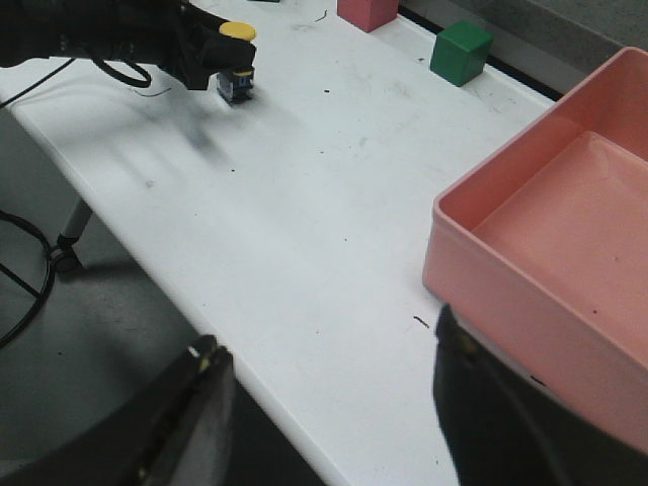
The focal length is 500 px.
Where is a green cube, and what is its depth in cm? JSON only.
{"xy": [462, 46], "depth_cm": 56.9}
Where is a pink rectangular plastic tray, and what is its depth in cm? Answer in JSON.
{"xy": [539, 248], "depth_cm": 45.8}
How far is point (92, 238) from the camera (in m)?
1.31
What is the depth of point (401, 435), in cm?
36.0
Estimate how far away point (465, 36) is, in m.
0.58
